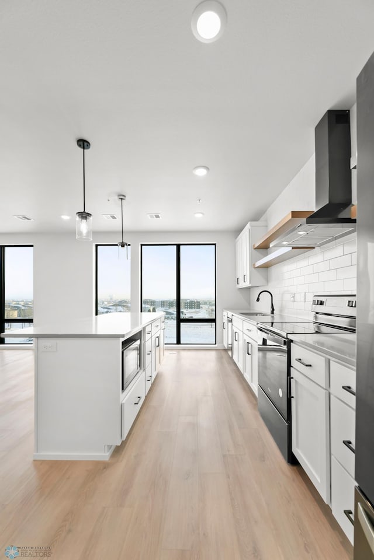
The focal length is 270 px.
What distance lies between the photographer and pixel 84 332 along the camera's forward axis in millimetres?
2021

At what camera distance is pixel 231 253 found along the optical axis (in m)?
5.90

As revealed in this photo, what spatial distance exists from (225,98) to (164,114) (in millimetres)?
472

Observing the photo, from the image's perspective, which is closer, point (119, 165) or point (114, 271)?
point (119, 165)

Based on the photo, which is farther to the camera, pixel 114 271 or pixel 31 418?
pixel 114 271

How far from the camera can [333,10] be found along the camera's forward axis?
1.26 metres

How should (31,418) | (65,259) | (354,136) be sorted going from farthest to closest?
(65,259) → (31,418) → (354,136)

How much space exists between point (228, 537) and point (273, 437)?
0.99 m

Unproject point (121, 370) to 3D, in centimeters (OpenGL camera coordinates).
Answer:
(-48, -67, -198)

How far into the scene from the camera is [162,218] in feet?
16.1

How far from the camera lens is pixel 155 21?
4.31 ft

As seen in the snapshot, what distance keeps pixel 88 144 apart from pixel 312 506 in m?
3.09

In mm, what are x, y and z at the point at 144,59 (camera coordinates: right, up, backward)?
(-246, 1262, -1539)

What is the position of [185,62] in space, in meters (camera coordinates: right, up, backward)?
(-0.01, 1.26, -1.56)

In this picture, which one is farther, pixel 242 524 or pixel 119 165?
pixel 119 165

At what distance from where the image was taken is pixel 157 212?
4.57m

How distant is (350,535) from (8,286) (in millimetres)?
6972

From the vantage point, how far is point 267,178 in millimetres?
3215

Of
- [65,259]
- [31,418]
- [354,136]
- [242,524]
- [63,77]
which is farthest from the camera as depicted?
[65,259]

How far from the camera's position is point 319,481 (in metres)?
1.42

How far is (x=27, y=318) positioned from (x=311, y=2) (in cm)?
670

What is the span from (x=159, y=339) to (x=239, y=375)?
4.21ft

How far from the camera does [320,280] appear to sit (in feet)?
8.81
